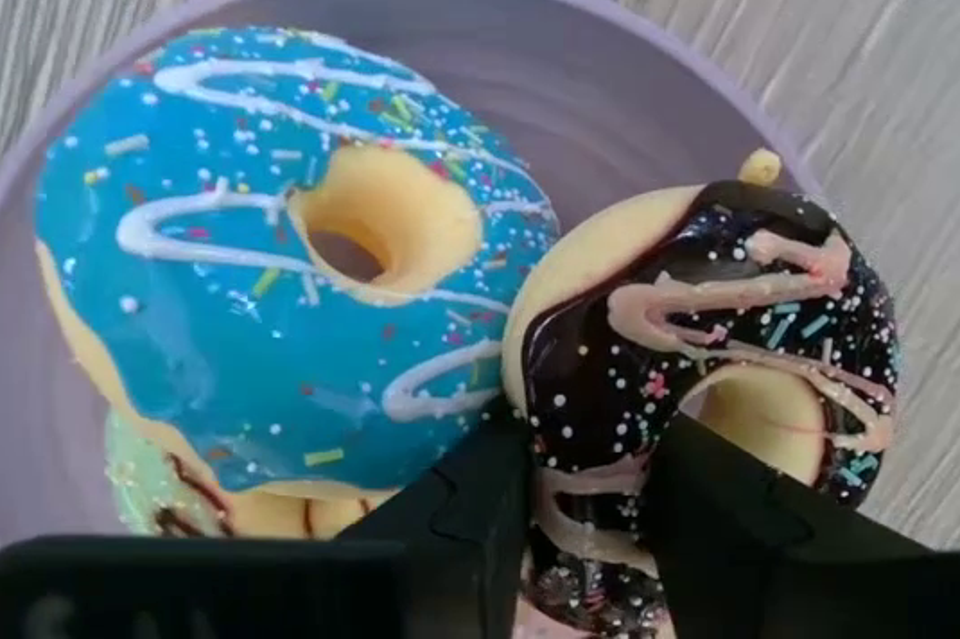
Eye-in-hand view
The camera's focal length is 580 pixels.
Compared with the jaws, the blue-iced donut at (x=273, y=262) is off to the left.
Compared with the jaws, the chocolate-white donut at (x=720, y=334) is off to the right.
